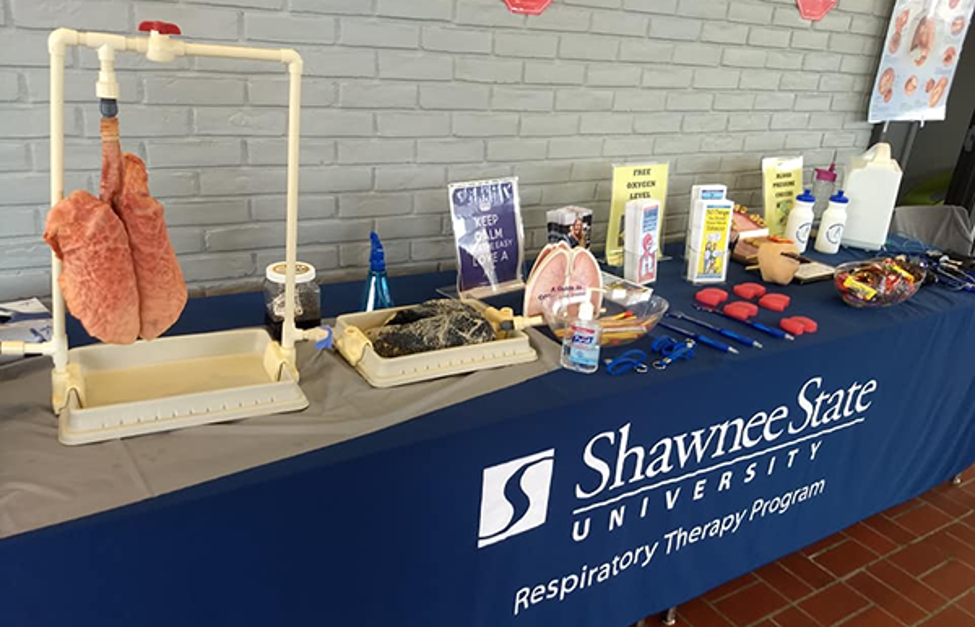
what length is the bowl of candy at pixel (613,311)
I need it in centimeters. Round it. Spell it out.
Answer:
Twenty-three centimetres
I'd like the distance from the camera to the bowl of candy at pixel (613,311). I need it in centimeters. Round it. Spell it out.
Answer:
One hundred ninety-three centimetres
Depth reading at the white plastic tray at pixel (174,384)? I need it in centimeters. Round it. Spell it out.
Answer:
One hundred fifty-five centimetres
